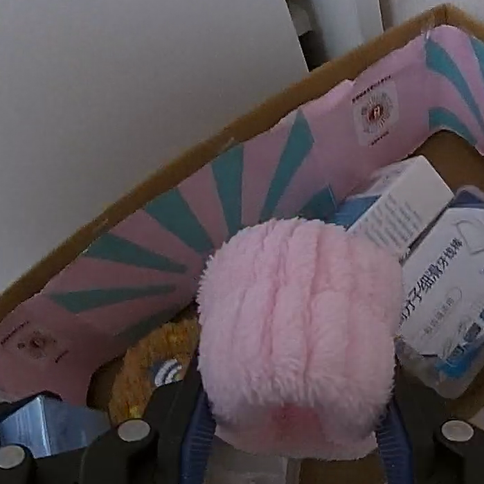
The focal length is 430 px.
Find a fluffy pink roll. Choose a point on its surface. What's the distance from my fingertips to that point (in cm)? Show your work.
Where the fingertips would meet: at (291, 351), depth ≈ 12.9 cm
Fluffy pink roll: at (300, 302), depth ≈ 9.6 cm
Ahead = object depth − fingertip depth = 9.6 − 12.9 = -3.3 cm
Right of the fingertips ≈ 0.2 cm
Down from the fingertips ≈ -2.1 cm
Total distance = √(ahead² + right² + down²) = √((-3.3)² + 0.2² + (-2.1)²) = 3.9 cm
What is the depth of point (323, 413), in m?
0.090
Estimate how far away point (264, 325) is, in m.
0.093
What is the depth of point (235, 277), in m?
0.103
